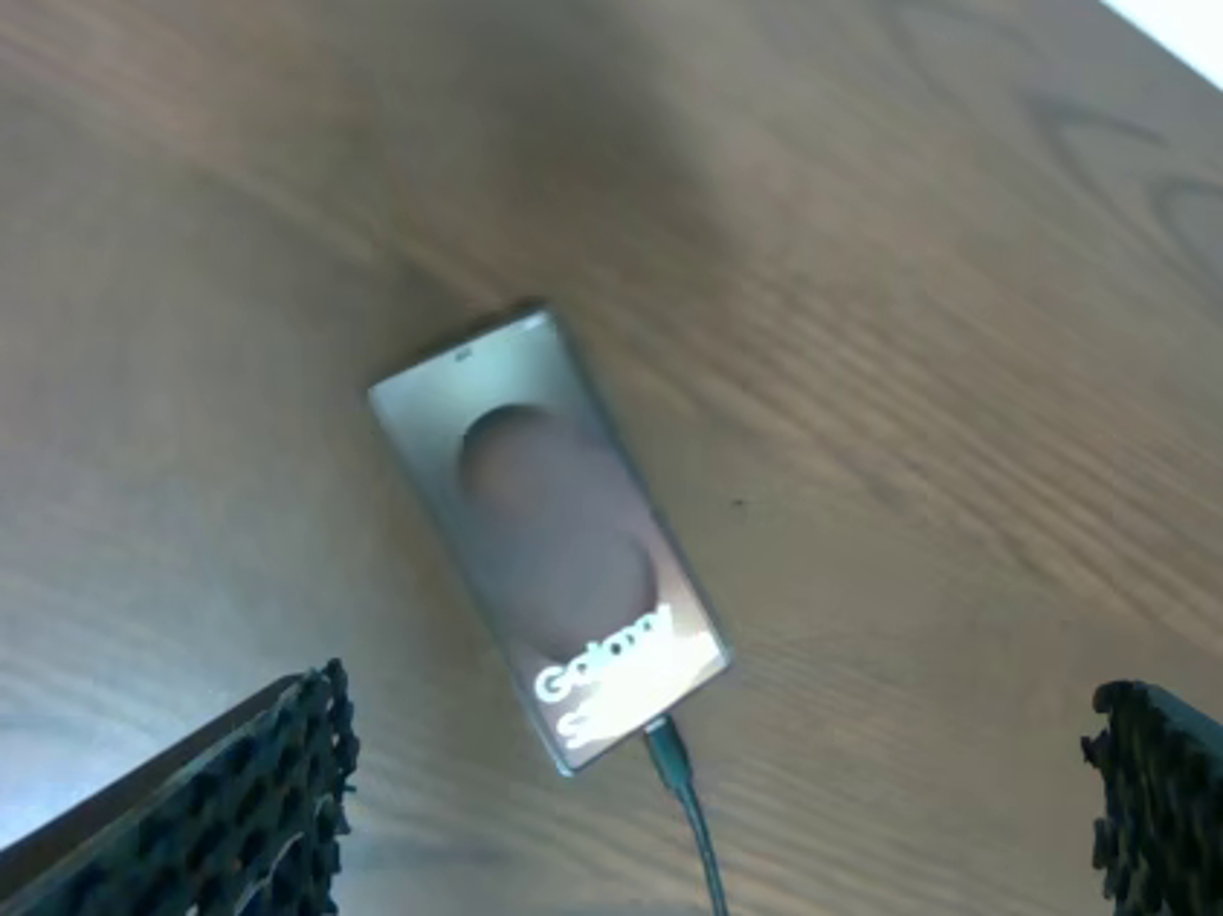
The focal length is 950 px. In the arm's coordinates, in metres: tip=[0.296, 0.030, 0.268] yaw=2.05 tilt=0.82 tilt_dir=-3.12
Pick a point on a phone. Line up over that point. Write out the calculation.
Phone: at (589, 601)
Going straight down, the gripper lands at: (415, 669)
Gap right in the picture: about 0.060 m
Gap up in the picture: about 0.025 m
Picture right, in the arm's axes = (cos(yaw), sin(yaw)) = (cos(2.05), sin(2.05)) = (-0.461, 0.887)
Picture up, in the arm's axes = (-sin(yaw), cos(yaw)) = (-0.887, -0.461)
Move = gap right * picture right + gap up * picture up = 0.060 * (-0.461, 0.887) + 0.025 * (-0.887, -0.461) = (-0.050, 0.042) m
Target = tip + move = (0.296, 0.030) + (-0.050, 0.042) = (0.246, 0.072) m
Length of the move = sqrt((-0.050)^2 + 0.042^2) = 0.065 m
Lined up already (within 0.02 m)? 0.065 >= 0.02, so no
